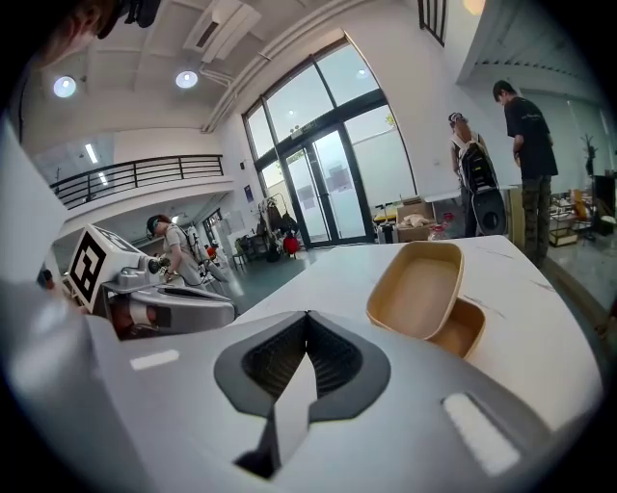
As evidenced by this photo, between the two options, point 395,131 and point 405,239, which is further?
point 395,131

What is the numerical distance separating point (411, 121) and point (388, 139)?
51.5cm

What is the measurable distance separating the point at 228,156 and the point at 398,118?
4569 mm

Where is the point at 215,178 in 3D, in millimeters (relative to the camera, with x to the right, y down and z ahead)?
(-2783, -1897, 3745)

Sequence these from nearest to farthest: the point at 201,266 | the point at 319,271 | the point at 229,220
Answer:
1. the point at 319,271
2. the point at 201,266
3. the point at 229,220

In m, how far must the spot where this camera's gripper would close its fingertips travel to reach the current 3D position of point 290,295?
0.330

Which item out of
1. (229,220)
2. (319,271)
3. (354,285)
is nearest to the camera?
(354,285)

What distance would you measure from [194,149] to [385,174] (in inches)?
204.91

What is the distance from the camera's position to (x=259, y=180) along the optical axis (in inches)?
150.25

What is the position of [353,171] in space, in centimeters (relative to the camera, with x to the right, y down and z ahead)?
(85.1, -132.6, 254.3)

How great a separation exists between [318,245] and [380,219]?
1647 millimetres

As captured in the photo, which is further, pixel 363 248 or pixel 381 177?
pixel 381 177

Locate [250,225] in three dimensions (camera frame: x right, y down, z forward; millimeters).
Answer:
(-1762, -485, 4230)

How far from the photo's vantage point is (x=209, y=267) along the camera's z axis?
1.620m

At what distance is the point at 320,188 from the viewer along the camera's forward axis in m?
2.995

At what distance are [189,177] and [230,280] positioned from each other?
3.201 metres

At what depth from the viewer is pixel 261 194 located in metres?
3.855

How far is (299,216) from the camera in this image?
3.458m

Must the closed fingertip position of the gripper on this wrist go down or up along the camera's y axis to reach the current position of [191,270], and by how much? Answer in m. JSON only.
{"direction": "down", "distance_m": 0.263}

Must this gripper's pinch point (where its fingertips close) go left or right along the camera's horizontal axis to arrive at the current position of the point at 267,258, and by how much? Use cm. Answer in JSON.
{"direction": "left", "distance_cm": 106.0}

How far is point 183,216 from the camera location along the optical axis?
4.735 m

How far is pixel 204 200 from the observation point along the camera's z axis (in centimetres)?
471.8

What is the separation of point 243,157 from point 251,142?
541 millimetres

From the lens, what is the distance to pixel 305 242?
360.8 cm

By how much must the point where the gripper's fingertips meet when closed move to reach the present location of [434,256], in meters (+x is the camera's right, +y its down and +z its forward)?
(0.230, -0.027, 0.104)

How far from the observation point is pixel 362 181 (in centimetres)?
252.1
